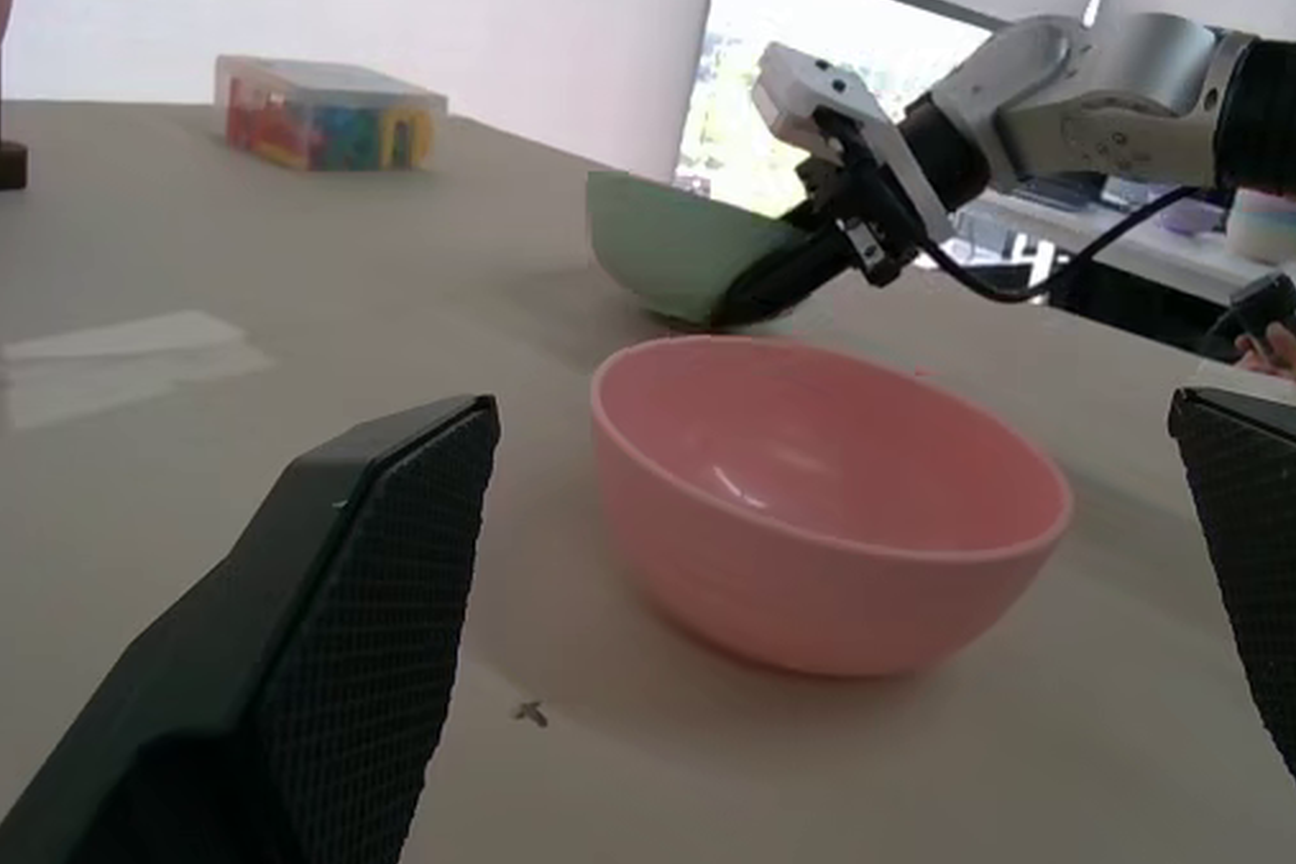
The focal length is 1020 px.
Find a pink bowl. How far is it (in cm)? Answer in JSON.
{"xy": [816, 504], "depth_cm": 33.6}
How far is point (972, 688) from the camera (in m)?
0.27
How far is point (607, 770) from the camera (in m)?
0.21
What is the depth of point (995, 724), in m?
0.26
